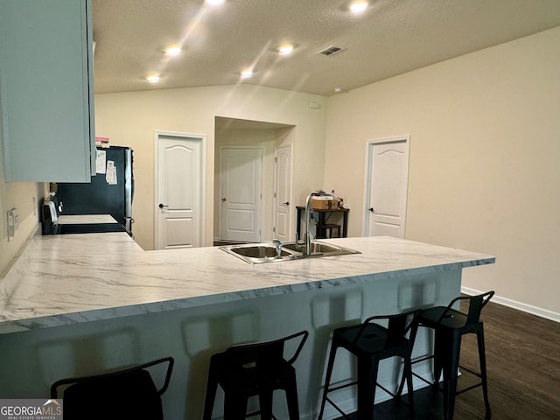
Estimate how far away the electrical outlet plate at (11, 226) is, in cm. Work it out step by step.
Edge pixels: (11, 208), (12, 238)
Actual size ≈ 12.6 cm
Size in pixels = √((12 − 11)² + (238 − 208)²) = 30 px
Focal length ≈ 360 px
Depth = focal length × actual size ÷ size in pixels = 360 × 12.6 ÷ 30 = 151.2 cm
